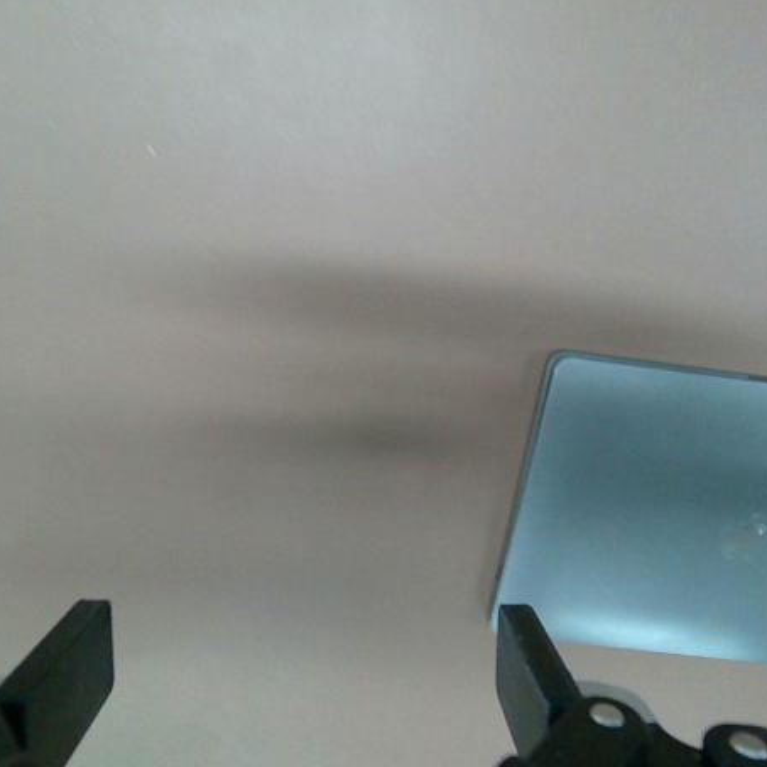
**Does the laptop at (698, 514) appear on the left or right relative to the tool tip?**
Easy: right.

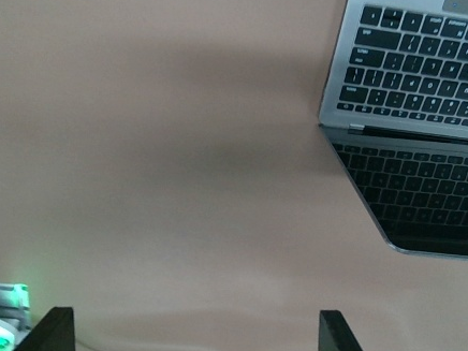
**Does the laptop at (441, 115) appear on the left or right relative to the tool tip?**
Easy: right.

